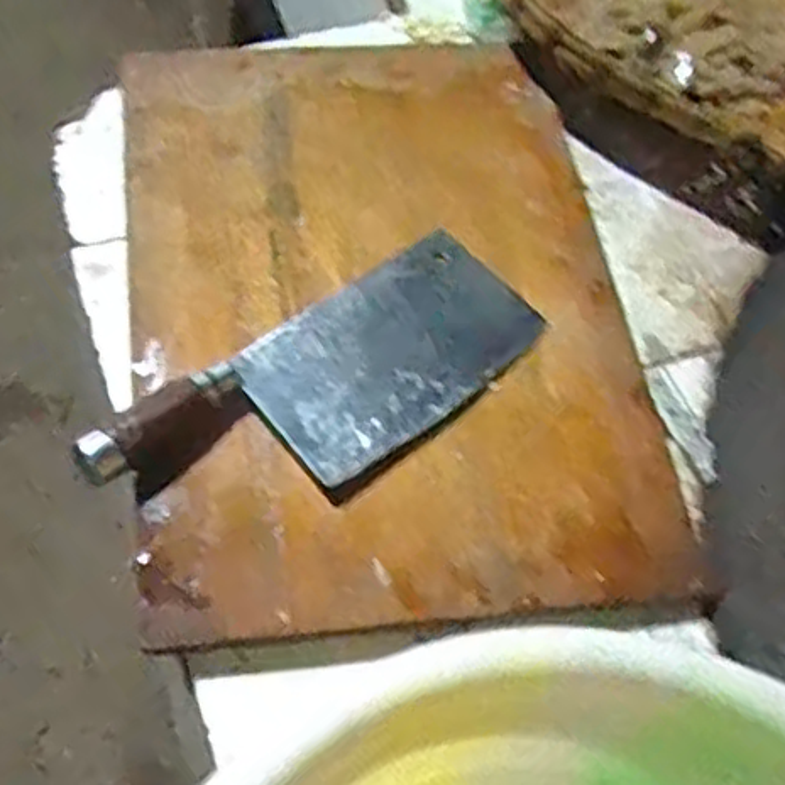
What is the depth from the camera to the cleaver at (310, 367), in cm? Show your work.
Edge pixels: (136, 501), (514, 288)
True size across the line of sight ~ 26.2 cm
Size in the image = sqrt((514 - 136)**2 + (501 - 288)**2) = 434 px
Focal length ~ 980 px
Depth = focal length * true size / size in the image = 980 * 26.2 / 434 = 59.2 cm
